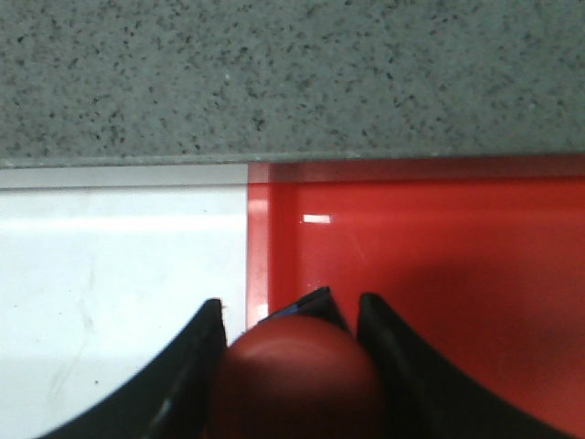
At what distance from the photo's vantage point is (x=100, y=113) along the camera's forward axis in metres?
0.18

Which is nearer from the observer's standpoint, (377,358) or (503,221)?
(377,358)

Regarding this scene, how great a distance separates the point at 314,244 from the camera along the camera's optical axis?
257mm

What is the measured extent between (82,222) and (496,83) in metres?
0.24

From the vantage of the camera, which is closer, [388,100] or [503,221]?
[388,100]

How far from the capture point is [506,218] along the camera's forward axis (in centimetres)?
24.7

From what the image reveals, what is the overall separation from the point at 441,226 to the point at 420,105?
4.05 inches

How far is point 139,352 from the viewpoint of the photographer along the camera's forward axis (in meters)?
0.26

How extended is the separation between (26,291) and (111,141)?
0.497ft

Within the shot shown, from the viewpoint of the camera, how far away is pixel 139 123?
7.05 inches

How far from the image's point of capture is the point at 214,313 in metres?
0.10

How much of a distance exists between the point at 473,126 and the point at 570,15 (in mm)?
55

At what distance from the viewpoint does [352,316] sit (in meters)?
0.25

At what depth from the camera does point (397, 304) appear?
248 mm

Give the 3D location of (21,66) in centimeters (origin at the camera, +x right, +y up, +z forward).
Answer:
(-11.2, 5.9, 18.9)

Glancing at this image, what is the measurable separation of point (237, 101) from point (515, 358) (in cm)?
19.3

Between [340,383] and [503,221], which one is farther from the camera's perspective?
[503,221]

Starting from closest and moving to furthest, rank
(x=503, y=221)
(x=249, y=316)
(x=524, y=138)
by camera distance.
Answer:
(x=524, y=138) < (x=249, y=316) < (x=503, y=221)

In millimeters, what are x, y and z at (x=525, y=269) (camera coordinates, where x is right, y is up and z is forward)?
(126, -32, 243)

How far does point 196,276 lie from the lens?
26.5 cm

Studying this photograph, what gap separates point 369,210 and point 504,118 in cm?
10.4

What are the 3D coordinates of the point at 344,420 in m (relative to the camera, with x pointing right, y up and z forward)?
(0.010, -0.040, 0.086)

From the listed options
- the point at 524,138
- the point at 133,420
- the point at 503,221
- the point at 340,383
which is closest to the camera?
the point at 133,420
